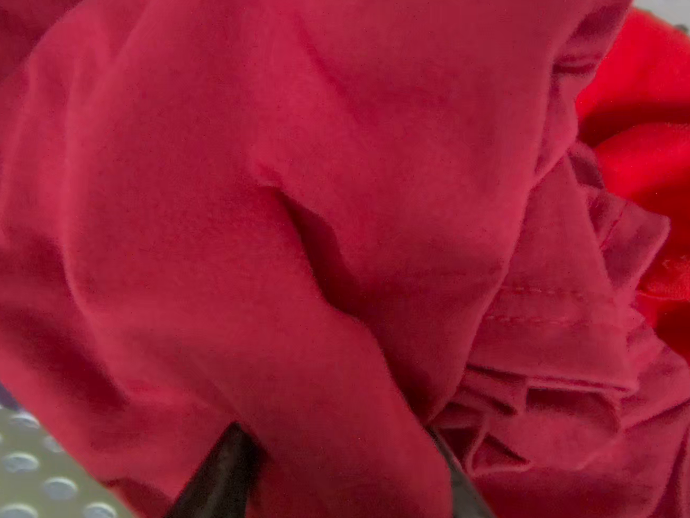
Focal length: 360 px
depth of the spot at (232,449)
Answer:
8.1 centimetres
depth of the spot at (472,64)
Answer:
7.2 centimetres
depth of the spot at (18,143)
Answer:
9.1 centimetres
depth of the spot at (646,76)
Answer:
12.7 centimetres
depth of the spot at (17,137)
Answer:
9.1 centimetres
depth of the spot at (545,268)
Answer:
9.6 centimetres
